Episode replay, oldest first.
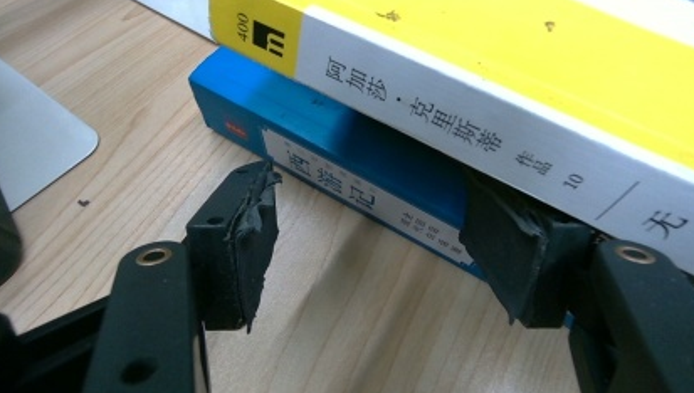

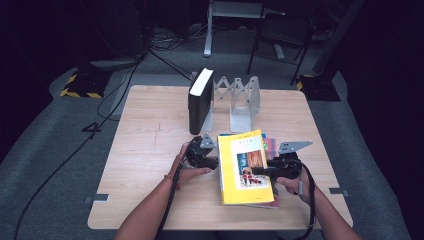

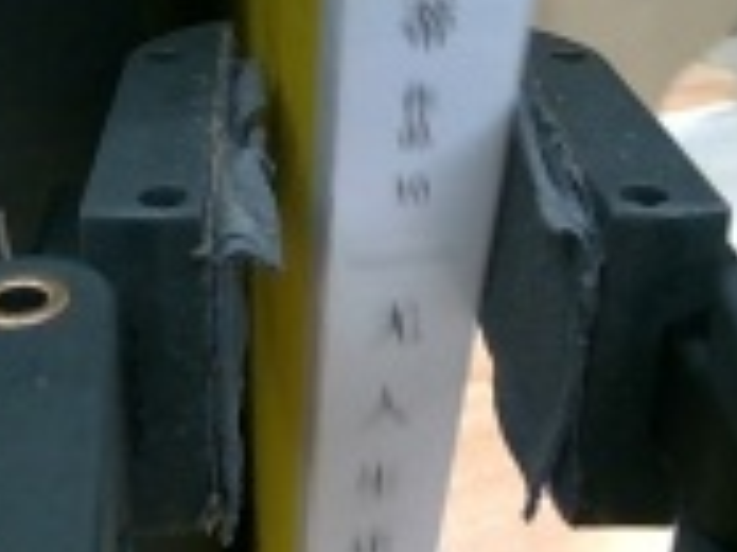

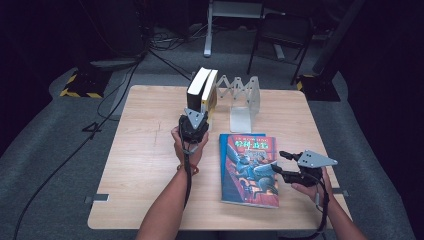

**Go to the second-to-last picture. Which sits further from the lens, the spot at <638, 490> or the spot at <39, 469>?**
Of the spot at <39, 469> and the spot at <638, 490>, the more remote from the camera is the spot at <638, 490>.

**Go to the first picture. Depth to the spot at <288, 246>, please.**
The spot at <288, 246> has a depth from the camera of 13.3 cm.

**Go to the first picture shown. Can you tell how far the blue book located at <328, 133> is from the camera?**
The picture puts the blue book located at <328, 133> at a depth of 12.2 cm.

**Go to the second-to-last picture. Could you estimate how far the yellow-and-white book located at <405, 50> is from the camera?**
From where the picture was taken, the yellow-and-white book located at <405, 50> is about 8.3 cm away.

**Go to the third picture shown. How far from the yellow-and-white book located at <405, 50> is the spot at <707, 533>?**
distance from the spot at <707, 533> to the yellow-and-white book located at <405, 50> is roughly 3.9 cm

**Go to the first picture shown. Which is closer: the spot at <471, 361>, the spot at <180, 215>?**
Between the spot at <471, 361> and the spot at <180, 215>, the one more in the foreground is the spot at <471, 361>.

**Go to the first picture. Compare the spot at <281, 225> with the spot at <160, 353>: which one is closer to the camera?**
In the comparison between the spot at <281, 225> and the spot at <160, 353>, the closer to the camera is the spot at <160, 353>.

